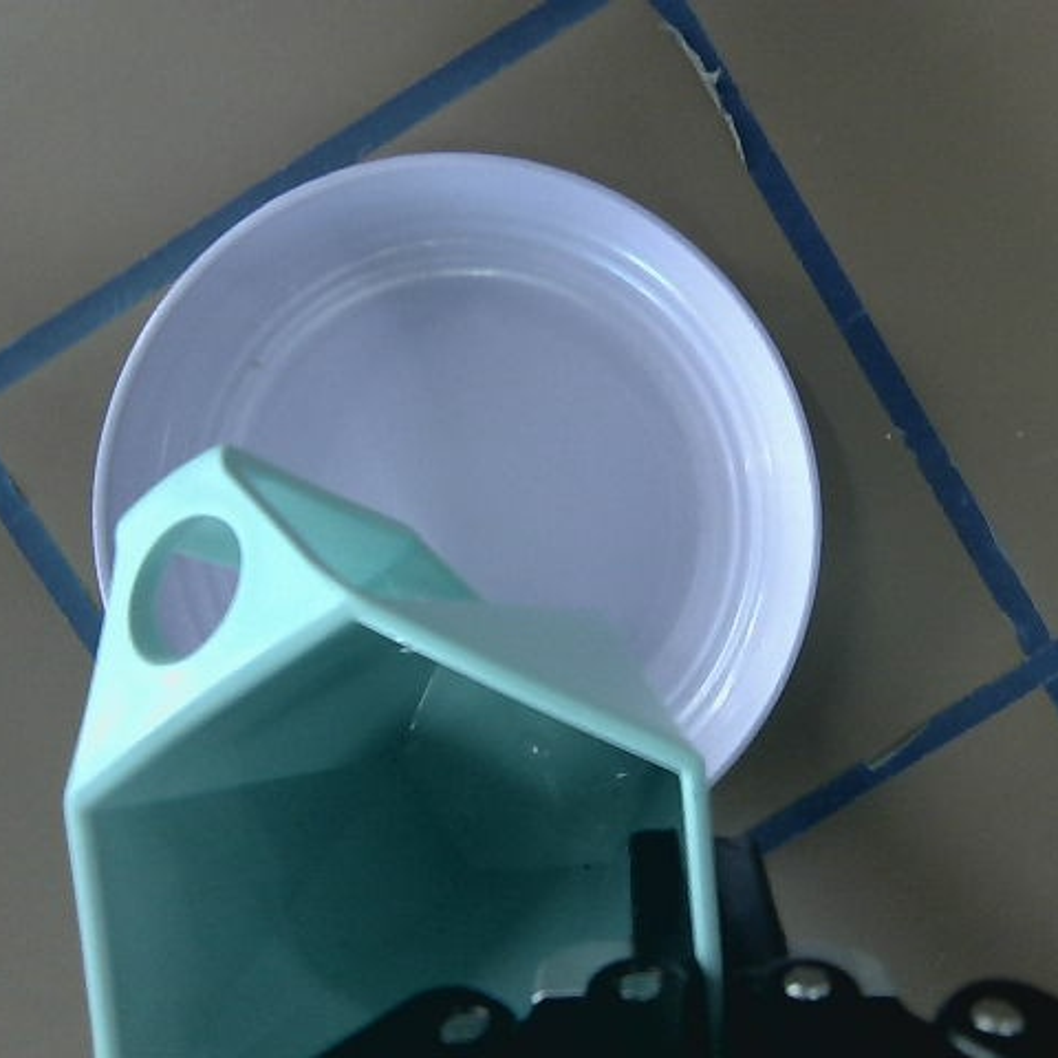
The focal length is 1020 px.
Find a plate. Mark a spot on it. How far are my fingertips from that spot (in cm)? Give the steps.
Where the fingertips would meet: at (693, 898), depth ≈ 16.0 cm
Plate: at (472, 342), depth ≈ 29.7 cm
Forward = object depth − fingertip depth = 29.7 − 16.0 = 13.7 cm
Right of the fingertips ≈ -5.4 cm
Down from the fingertips ≈ -11.2 cm
Distance = √(forward² + right² + down²) = √(13.7² + (-5.4)² + (-11.2)²) = 18.5 cm
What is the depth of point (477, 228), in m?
0.290
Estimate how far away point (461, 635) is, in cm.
14.0
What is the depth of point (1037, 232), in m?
0.300
